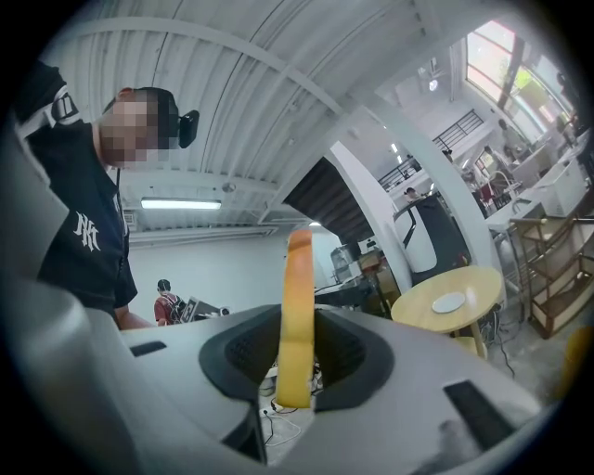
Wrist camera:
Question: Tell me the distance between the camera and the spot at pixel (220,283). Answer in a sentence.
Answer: The spot at pixel (220,283) sits about 2.76 meters away.

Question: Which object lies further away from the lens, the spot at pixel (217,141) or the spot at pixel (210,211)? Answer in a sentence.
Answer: The more distant is the spot at pixel (210,211).

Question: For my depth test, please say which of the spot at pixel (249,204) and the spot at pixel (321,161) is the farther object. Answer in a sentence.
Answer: It's the spot at pixel (249,204).

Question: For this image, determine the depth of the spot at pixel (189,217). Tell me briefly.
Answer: Around 2.44 meters.

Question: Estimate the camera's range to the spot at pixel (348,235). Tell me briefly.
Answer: Close to 3.68 meters.

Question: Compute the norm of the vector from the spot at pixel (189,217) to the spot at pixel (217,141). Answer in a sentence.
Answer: It's about 1.78 meters.

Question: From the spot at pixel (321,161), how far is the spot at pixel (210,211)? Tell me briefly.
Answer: Close to 2.34 meters.

